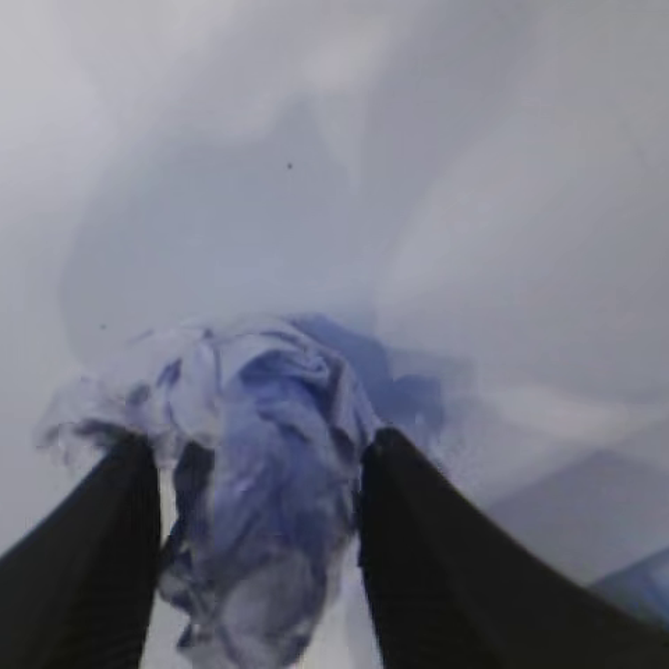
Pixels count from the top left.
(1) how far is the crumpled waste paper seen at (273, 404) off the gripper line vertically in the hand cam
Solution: 1.8 centimeters up
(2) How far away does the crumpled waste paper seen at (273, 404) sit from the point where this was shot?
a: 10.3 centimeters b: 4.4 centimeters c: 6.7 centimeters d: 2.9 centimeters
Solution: a
